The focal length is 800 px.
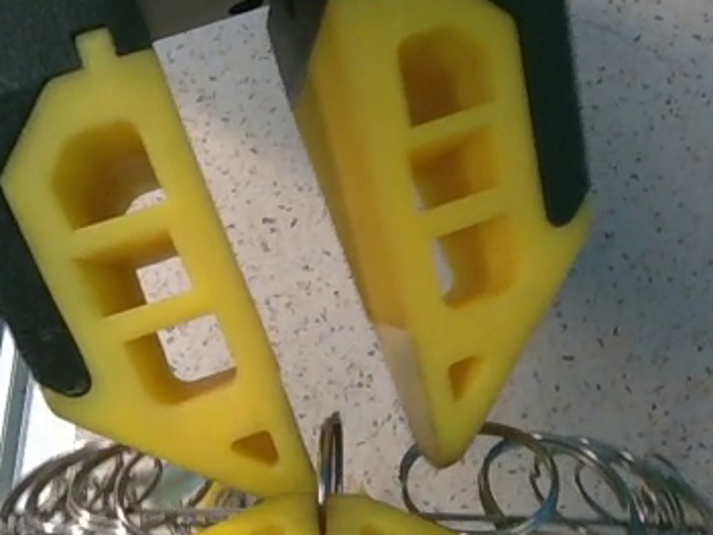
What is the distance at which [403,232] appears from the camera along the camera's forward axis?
9.4 cm

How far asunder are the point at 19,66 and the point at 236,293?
1.32 inches

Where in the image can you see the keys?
[575, 487]

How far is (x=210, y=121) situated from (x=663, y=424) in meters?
0.216

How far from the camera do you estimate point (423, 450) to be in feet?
0.364

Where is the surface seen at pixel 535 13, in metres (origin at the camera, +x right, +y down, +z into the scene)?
(0.020, -0.029, 0.090)

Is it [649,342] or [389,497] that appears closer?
[389,497]

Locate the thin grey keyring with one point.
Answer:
(330, 456)

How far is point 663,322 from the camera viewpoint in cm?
31.7

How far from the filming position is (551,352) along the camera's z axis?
0.312m

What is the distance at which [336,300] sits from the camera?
12.33 inches

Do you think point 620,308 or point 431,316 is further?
point 620,308

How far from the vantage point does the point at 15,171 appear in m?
0.081

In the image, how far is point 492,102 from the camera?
92 mm

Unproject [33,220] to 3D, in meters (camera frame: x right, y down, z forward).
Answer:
(-0.035, -0.005, 0.083)

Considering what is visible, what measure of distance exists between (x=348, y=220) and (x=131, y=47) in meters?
0.042

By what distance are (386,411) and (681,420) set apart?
4.36 inches

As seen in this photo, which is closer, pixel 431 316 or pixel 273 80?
pixel 431 316

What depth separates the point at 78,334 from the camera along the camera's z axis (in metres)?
0.088
